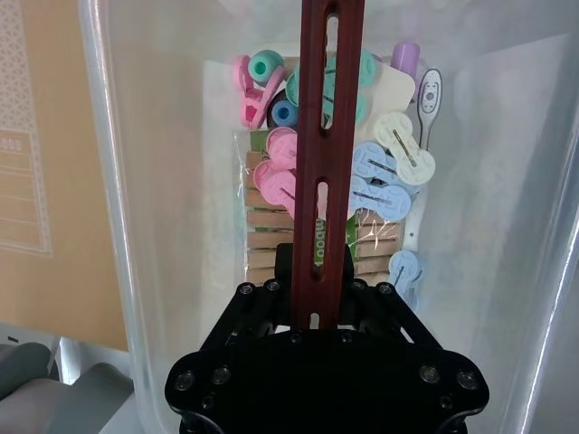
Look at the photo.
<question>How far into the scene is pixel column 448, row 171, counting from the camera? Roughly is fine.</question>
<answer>About 32 centimetres.</answer>
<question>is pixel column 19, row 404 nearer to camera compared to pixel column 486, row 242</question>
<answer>no</answer>
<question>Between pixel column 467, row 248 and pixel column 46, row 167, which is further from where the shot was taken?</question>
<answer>Pixel column 46, row 167 is more distant.</answer>
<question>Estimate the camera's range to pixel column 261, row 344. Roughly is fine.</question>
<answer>Approximately 12 centimetres.</answer>
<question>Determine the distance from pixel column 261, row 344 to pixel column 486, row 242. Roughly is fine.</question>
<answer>It's about 29 centimetres.</answer>
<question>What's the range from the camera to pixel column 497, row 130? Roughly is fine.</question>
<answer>Maybe 30 centimetres.</answer>
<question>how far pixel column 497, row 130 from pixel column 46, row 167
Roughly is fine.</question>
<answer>Somewhere around 50 centimetres.</answer>
